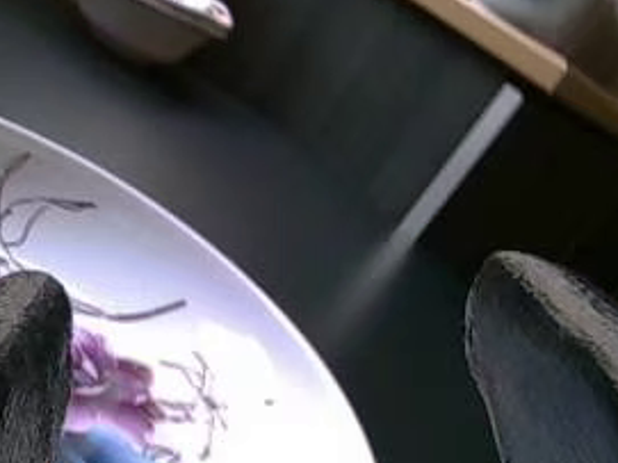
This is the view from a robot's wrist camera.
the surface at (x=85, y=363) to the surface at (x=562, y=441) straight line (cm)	20.2
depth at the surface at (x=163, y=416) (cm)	26.6
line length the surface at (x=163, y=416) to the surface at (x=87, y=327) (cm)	3.8
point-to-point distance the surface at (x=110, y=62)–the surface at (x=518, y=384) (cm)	59.3
